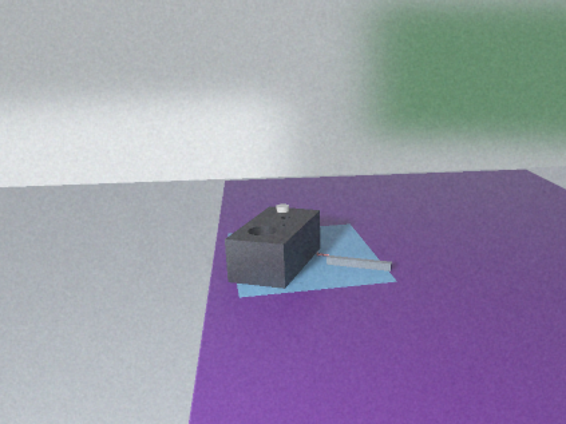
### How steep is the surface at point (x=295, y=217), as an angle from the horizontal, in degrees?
0

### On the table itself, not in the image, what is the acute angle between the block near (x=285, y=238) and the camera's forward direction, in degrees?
21

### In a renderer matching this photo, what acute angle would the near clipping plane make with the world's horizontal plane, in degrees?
73

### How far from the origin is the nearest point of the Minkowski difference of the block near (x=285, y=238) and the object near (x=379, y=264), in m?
0.034

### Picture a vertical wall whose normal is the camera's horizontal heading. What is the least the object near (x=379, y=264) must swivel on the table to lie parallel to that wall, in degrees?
21

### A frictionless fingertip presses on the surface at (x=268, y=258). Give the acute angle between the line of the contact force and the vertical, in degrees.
90

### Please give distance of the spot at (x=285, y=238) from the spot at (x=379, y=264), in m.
0.169

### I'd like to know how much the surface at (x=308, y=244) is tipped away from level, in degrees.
90

